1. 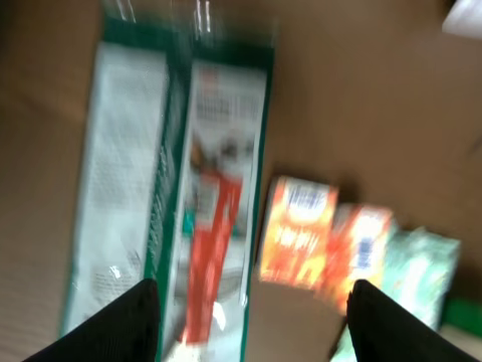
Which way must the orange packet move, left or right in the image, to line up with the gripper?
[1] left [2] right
[1] left
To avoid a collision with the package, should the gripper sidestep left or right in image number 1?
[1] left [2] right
[1] left
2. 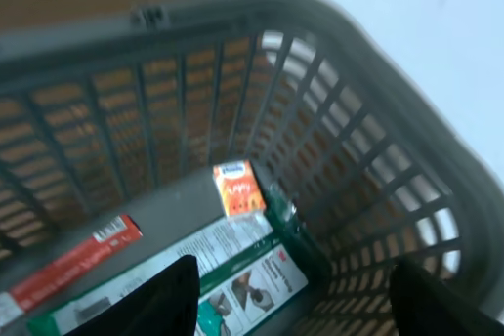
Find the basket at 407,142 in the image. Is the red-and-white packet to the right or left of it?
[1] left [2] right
[1] left
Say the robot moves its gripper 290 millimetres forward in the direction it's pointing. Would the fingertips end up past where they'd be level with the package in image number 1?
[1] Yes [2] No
[1] Yes
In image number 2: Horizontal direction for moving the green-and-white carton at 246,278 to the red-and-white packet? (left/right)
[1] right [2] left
[2] left
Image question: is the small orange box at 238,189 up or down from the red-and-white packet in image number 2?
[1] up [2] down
[1] up
